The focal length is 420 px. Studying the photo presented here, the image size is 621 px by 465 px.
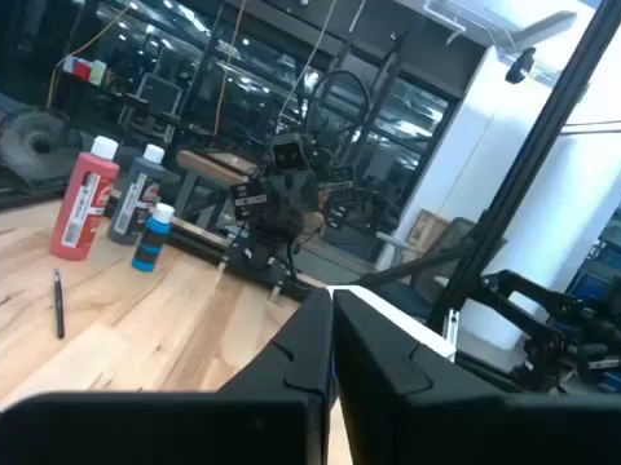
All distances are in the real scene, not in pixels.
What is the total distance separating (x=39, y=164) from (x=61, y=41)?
1449mm

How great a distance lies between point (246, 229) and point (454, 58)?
3.990m

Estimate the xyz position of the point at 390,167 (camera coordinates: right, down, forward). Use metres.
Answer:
(0.809, -0.666, 4.312)

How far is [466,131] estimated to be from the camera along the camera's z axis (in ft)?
13.464

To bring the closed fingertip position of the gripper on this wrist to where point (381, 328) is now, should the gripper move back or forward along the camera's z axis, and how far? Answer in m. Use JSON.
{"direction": "back", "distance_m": 0.029}

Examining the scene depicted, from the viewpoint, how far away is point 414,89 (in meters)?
4.189

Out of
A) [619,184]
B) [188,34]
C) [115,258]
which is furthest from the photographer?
[188,34]

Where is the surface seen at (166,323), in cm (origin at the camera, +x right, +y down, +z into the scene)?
(-17.6, 11.1, 50.3)

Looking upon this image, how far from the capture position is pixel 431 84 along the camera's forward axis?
13.647 feet

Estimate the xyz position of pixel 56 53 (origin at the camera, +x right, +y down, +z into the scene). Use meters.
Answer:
(-2.303, -1.623, 3.716)

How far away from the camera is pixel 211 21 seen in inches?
154.47

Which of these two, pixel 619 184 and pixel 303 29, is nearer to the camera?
pixel 619 184

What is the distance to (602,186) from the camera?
3.528m

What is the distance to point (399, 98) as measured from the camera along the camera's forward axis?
13.861 ft

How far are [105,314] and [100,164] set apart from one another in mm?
188

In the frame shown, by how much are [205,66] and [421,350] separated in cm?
434.2

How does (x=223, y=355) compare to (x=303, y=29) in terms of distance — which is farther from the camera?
(x=303, y=29)

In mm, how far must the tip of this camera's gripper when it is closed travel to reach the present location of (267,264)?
676

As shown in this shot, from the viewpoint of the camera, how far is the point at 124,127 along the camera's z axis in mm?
3737

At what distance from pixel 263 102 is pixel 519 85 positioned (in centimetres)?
242.5

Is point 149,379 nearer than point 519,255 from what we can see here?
Yes

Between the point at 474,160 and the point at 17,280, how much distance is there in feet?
13.738

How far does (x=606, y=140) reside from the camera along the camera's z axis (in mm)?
3509

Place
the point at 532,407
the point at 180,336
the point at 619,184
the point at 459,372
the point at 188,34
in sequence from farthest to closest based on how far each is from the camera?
the point at 188,34, the point at 619,184, the point at 180,336, the point at 459,372, the point at 532,407

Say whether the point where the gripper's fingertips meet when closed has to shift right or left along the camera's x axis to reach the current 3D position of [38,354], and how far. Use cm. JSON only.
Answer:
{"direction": "left", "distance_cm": 24.6}

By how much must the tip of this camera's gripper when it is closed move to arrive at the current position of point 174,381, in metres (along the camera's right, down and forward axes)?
(-0.143, 0.128, 0.299)

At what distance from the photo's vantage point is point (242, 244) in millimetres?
795
